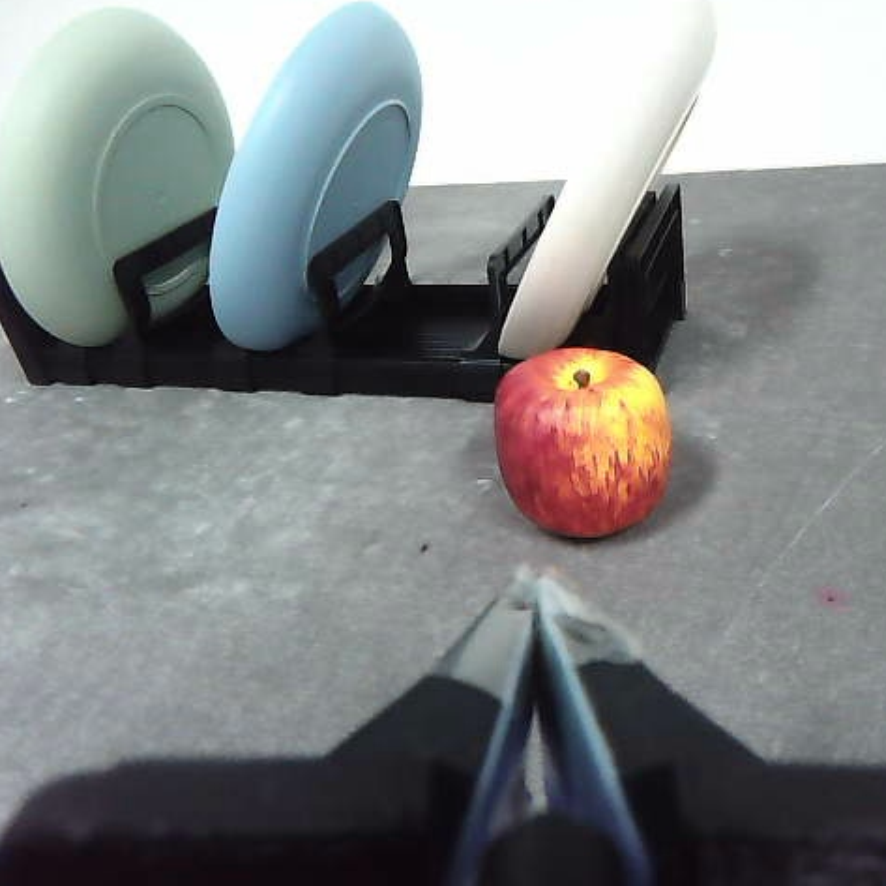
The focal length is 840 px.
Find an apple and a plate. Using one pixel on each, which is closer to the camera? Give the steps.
Apple: pixel (583, 431), depth ≈ 30.4 cm
Plate: pixel (328, 147), depth ≈ 39.8 cm
Depths: 30.4 < 39.8
Answer: apple
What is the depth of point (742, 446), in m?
0.381
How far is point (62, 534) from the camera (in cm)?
38.7
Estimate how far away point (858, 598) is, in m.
0.293
